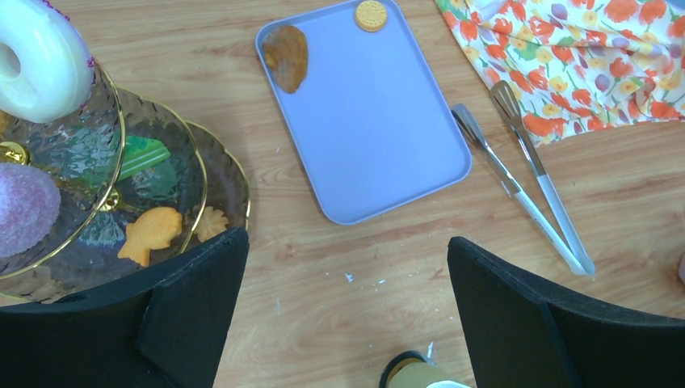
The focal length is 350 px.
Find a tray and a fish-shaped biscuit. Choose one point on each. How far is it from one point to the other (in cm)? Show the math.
Tray: at (379, 141), depth ≈ 48.1 cm
Fish-shaped biscuit: at (155, 228), depth ≈ 30.2 cm
Gap in the image plane ≈ 23.5 cm
Depth gap = 48.1 - 30.2 = 17.9 cm
Straight-line distance = √(gap in the image plane² + depth gap²) = √(23.5² + 17.9²) = 29.5 cm
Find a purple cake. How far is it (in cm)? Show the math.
Pixel: (29, 191)
Edge pixels: (30, 166), (30, 247)
Span in the image = 247 - 166 = 81 px
Physical span ≈ 4.7 cm
Depth = focal length · physical span / span in the image = 350 · 4.7 / 81 = 20.3 cm
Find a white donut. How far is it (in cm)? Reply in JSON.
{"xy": [46, 72], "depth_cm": 18.8}
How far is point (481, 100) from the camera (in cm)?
51.5
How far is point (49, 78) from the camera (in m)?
0.189
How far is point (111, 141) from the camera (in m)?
0.210
